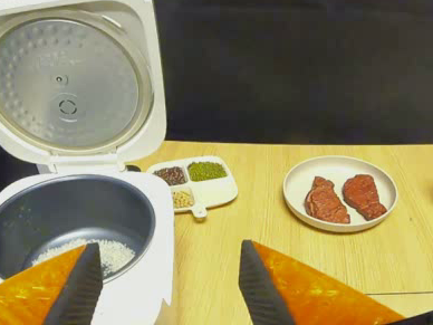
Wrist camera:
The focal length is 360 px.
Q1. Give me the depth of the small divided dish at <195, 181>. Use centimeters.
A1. ~64.1 cm.

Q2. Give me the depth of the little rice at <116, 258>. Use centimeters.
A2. ~44.4 cm.

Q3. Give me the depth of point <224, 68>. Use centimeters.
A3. ~73.1 cm.

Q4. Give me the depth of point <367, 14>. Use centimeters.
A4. ~60.1 cm.

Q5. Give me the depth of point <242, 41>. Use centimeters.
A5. ~68.8 cm.

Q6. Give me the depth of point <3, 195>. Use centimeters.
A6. ~40.1 cm.

